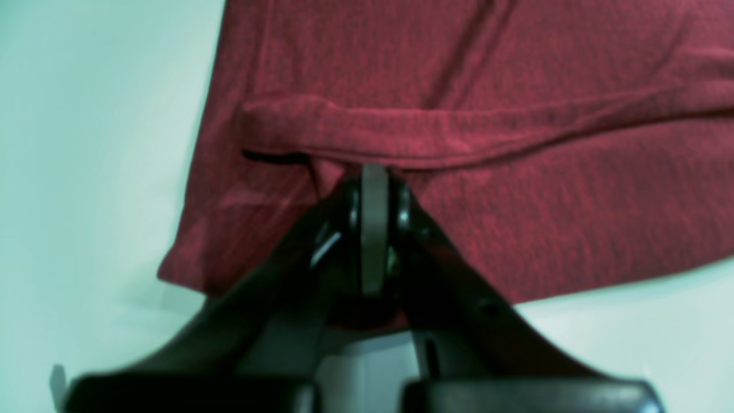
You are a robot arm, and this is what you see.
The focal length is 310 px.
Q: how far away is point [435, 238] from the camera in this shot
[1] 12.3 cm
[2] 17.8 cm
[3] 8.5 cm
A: [3] 8.5 cm
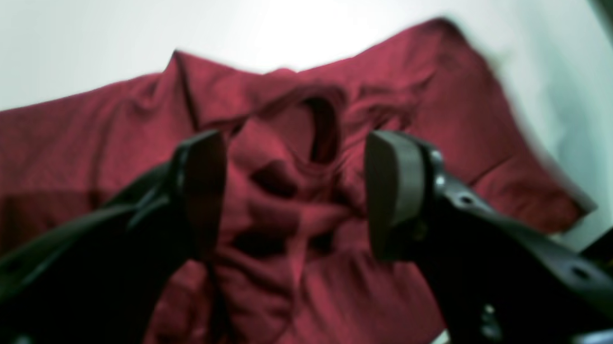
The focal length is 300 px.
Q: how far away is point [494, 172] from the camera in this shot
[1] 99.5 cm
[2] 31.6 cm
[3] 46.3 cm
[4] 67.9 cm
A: [2] 31.6 cm
